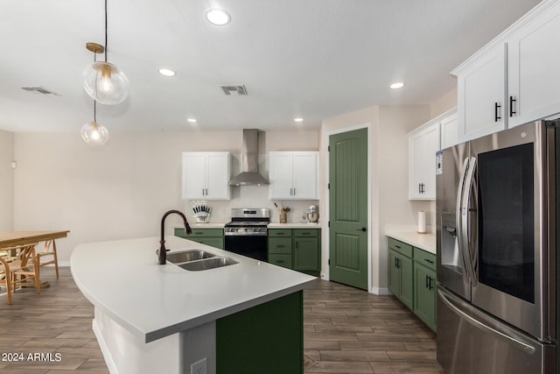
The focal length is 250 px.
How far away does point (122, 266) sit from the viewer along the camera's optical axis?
183 cm

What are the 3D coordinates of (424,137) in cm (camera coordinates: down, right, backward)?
(-60, 176, -309)

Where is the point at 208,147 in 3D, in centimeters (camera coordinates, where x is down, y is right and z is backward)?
(-80, -145, -516)

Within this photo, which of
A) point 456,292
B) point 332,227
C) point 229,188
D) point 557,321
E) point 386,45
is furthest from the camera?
point 229,188

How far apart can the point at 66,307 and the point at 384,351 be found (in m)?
3.75

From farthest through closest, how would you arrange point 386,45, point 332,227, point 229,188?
point 229,188
point 332,227
point 386,45

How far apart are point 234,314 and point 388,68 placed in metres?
2.54

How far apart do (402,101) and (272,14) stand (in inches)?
93.7

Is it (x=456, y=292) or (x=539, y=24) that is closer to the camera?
(x=539, y=24)

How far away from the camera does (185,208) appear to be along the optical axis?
203 inches

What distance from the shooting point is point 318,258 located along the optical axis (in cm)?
438

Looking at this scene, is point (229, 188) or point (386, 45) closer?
point (386, 45)

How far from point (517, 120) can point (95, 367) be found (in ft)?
11.5

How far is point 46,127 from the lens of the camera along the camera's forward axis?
4.79 metres

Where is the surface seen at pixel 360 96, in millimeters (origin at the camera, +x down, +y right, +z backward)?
(-1157, 1039, -3252)

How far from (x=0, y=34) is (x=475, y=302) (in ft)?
12.6

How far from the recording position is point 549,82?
1.29 metres

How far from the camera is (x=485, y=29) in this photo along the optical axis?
6.26 feet

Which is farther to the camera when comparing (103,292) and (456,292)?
(456,292)

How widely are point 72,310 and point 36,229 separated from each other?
3.14 metres

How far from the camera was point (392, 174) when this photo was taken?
140 inches

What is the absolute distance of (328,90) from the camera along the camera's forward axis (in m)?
3.05

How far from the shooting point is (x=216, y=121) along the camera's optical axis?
4.44 metres
